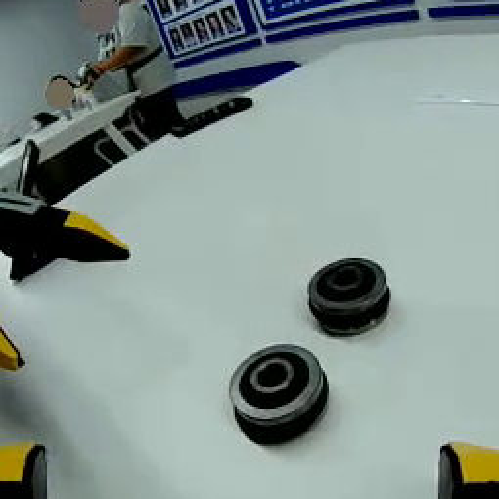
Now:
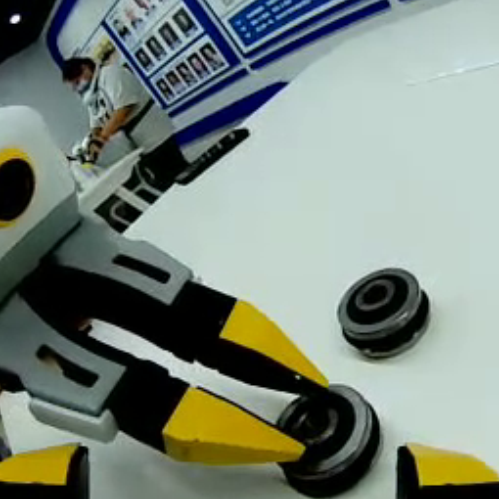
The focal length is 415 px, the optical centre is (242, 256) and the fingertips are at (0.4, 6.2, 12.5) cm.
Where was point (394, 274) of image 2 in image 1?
[365, 265]
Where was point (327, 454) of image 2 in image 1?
[276, 405]
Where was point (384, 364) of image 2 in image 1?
[339, 340]
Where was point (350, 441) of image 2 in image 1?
[300, 398]
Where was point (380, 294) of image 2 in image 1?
[350, 278]
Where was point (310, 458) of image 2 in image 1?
[259, 405]
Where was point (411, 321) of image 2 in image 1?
[372, 308]
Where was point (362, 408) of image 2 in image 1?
[316, 372]
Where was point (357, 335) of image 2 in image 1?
[321, 309]
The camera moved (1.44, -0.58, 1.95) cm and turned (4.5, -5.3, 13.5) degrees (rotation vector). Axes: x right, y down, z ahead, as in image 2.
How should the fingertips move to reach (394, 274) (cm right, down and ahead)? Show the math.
In image 1: (365, 265)
Lens distortion: too large to triangulate
Depth ≈ 18.7 cm
Right of the camera ≈ 7.2 cm
Down from the camera ≈ 0.9 cm
Offset = (right, down, depth) - fingertips = (7.2, 0.9, 18.7) - (0.4, 6.2, 12.5) = (6.8, -5.3, 6.2) cm
Would the fingertips close on that exact spot? no
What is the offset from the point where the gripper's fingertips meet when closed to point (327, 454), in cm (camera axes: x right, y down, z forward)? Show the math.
In image 1: (276, 405)
Lens distortion: too large to triangulate
Depth ≈ 13.2 cm
Right of the camera ≈ 3.0 cm
Down from the camera ≈ 7.0 cm
Offset = (right, down, depth) - fingertips = (3.0, 7.0, 13.2) - (0.4, 6.2, 12.5) = (2.6, 0.8, 0.7) cm
Would the fingertips close on that exact spot? maybe
